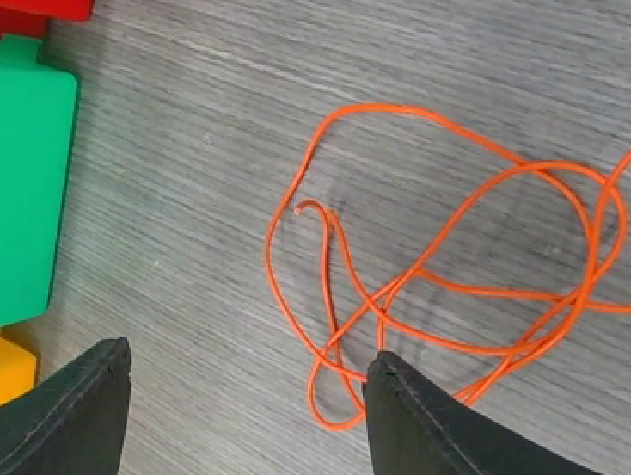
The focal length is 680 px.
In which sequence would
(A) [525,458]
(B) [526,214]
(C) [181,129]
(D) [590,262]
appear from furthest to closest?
1. (C) [181,129]
2. (B) [526,214]
3. (D) [590,262]
4. (A) [525,458]

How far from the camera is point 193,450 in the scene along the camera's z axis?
0.838 ft

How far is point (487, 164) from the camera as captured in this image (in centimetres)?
19.8

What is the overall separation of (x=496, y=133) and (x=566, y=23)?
3.3 cm

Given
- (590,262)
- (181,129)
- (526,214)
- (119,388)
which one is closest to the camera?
(119,388)

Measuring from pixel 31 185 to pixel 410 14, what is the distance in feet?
0.488

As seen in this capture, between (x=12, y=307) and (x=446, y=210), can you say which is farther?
(x=12, y=307)

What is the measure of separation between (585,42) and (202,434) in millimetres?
183

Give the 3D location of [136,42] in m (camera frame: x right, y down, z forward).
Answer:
(-0.066, -0.071, 0.245)

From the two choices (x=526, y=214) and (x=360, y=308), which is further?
(x=360, y=308)

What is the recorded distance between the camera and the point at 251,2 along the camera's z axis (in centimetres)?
22.4

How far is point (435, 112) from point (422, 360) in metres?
0.077

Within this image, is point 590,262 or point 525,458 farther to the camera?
point 590,262

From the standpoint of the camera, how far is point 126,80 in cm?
24.9

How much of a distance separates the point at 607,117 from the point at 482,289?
0.181ft

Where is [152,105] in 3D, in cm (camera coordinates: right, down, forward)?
(-6.0, -4.8, 24.6)

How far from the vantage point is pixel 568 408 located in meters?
0.195

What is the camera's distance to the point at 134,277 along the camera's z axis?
25.9cm

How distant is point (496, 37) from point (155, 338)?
15.9cm

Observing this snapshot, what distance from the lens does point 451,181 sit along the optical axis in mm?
203

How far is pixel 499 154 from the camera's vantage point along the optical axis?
7.42 inches

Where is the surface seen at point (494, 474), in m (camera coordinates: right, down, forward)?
(0.021, 0.028, 0.079)

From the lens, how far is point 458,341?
0.207 meters
